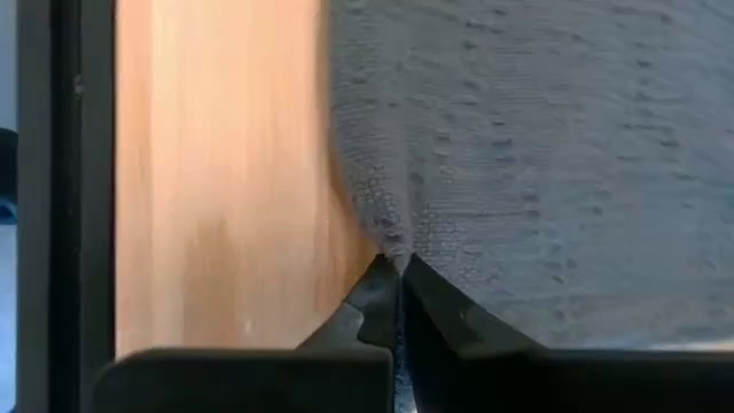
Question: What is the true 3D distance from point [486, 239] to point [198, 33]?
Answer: It's about 10.1cm.

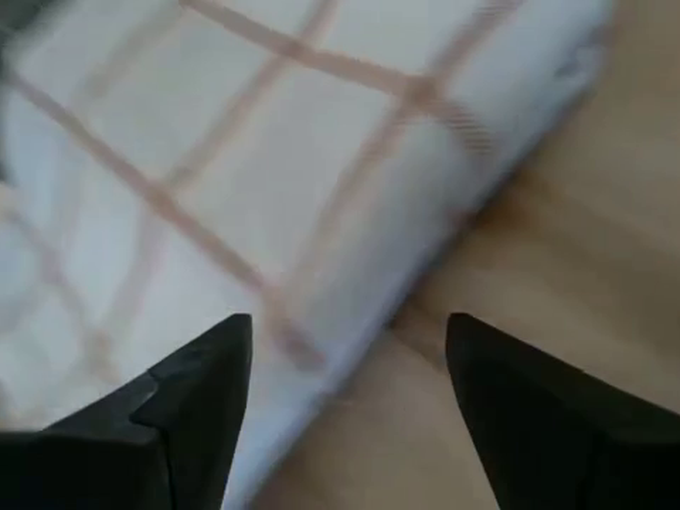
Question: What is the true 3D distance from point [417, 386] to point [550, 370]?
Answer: It's about 6.5cm.

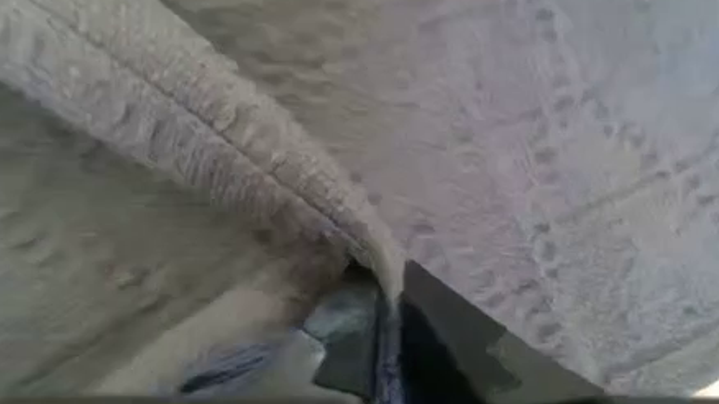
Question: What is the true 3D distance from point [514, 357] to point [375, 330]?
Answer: It's about 1.9cm.

